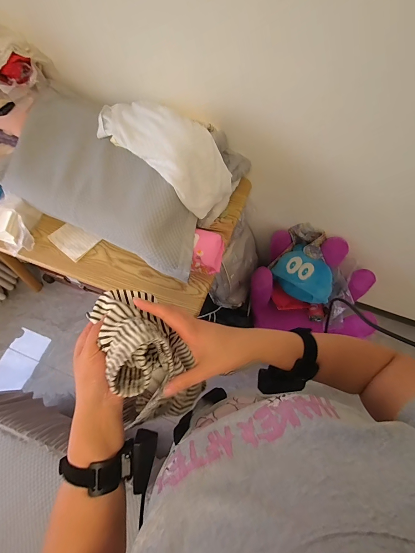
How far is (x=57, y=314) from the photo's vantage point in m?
1.545

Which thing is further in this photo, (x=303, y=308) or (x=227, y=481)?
(x=303, y=308)

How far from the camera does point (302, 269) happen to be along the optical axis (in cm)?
111.5

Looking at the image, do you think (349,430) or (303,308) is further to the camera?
(303,308)

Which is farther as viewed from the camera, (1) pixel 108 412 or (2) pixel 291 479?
(1) pixel 108 412

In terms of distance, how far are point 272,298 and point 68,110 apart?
1018mm

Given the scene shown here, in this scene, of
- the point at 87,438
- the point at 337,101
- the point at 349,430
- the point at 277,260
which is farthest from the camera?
the point at 277,260

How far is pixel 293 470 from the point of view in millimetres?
232

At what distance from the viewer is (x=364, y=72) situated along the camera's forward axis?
68.9 cm

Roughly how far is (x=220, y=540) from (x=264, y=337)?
223 millimetres

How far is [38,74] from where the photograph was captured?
89.0 cm

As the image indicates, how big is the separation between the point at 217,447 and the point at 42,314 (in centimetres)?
156.2

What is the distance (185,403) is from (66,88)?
1.106m

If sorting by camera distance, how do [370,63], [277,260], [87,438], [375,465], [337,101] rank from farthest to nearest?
[277,260], [337,101], [370,63], [87,438], [375,465]

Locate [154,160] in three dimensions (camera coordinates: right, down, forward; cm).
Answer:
(-14.6, -32.1, 76.6)

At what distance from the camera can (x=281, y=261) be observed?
1.167 m

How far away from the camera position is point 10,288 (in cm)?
155.8

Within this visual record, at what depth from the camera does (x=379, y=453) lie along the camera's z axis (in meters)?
0.231

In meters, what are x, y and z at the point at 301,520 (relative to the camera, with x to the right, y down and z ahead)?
(0.064, 0.168, 0.190)

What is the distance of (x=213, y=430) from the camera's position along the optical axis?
29.5 centimetres

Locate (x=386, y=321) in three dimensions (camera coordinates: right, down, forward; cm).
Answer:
(95.9, 24.0, 147.8)

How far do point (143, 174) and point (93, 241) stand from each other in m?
0.302

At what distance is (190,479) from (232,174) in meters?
0.801
